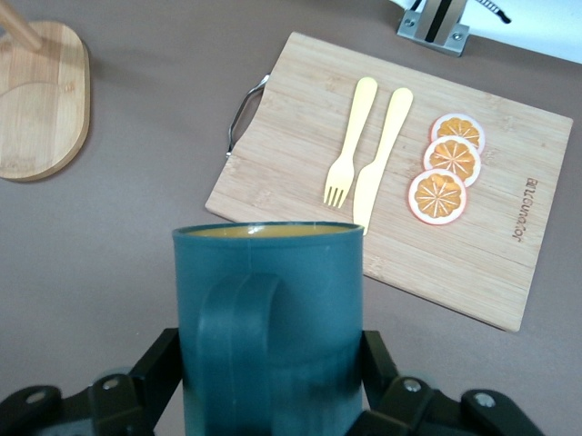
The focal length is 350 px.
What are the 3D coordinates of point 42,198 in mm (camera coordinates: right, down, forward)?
(-287, -27, 398)

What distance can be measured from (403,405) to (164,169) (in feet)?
1.21

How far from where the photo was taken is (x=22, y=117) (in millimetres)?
415

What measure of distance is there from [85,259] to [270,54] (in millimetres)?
321

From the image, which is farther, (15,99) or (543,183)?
(15,99)

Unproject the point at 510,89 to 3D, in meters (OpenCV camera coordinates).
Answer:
(0.251, -0.153, 0.404)

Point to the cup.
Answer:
(268,318)

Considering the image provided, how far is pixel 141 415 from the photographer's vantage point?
0.09 m

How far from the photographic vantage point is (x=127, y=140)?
413 millimetres

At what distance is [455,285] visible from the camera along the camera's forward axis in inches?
13.27

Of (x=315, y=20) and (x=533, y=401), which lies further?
(x=315, y=20)

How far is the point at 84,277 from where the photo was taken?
0.37m

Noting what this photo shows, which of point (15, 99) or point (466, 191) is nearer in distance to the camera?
point (466, 191)

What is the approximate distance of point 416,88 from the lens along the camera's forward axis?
39.2 centimetres

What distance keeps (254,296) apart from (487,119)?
381 millimetres

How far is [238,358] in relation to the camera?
0.302 feet

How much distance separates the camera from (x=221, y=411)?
0.10 meters

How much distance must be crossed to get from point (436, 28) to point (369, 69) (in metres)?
0.09
